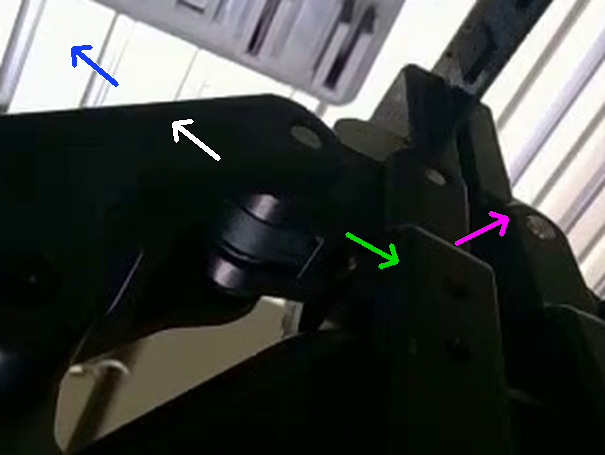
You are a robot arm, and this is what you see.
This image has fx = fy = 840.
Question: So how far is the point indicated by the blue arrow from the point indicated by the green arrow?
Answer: 33.4 cm.

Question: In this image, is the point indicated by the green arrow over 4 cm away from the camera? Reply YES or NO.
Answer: YES.

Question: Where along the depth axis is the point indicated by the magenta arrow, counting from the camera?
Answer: 12.1 cm.

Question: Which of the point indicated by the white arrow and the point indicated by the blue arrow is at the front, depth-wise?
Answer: The point indicated by the white arrow.

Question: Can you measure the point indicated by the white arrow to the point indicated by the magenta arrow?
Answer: 5.1 cm.

